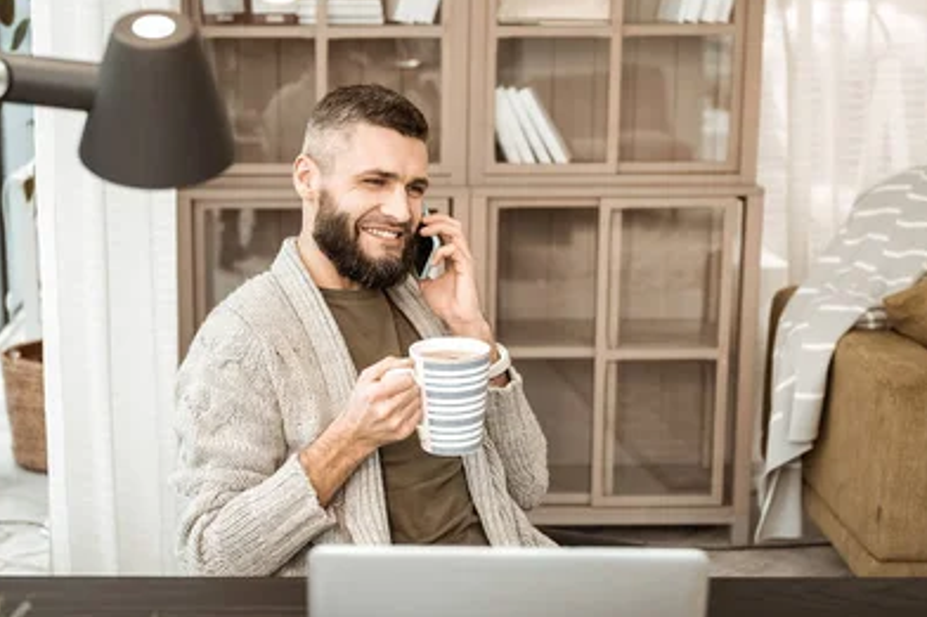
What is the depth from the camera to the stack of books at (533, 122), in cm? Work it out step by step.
Edges: (529, 86), (529, 164)
Actual size parallel to the image plane ≈ 18.3 cm
Apparent size = 164 − 86 = 78 px
Focal length ≈ 1560 px
Distance from the camera = focal length × actual size ÷ apparent size = 1560 × 18.3 ÷ 78 = 366.0 cm
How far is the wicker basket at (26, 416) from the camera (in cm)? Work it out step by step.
Edges: (22, 342), (29, 472)
Actual size parallel to the image plane ≈ 35.5 cm
Apparent size = √((29 − 22)² + (472 − 342)²) = 130 px
Distance from the camera = focal length × actual size ÷ apparent size = 1560 × 35.5 ÷ 130 = 426.0 cm
